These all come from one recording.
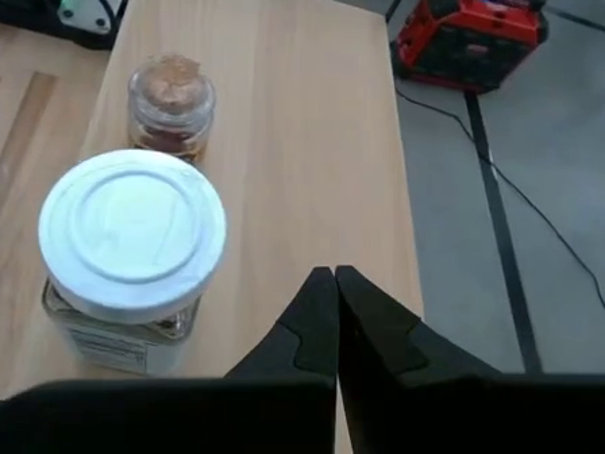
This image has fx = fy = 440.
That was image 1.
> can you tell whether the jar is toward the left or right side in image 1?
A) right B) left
B
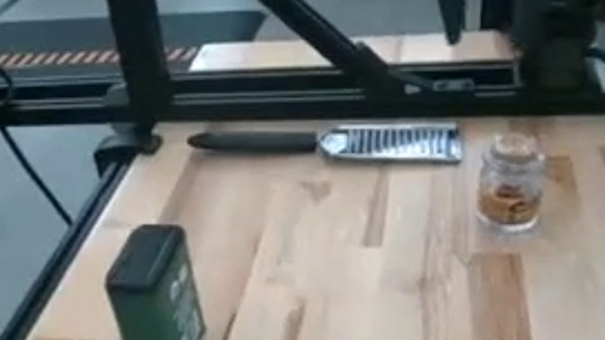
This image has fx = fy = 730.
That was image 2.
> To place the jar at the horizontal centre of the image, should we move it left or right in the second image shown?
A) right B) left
B
